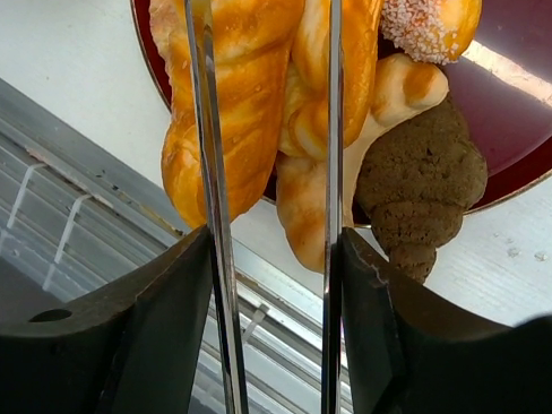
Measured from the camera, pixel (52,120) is 36.1 centimeters away.
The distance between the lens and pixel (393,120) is 21.7 centimeters.
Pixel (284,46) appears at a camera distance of 17.8 centimeters.
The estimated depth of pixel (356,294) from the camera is 10.5 centimeters.
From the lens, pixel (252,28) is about 16.8 centimeters away.
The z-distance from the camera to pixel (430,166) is 22.0 centimeters.
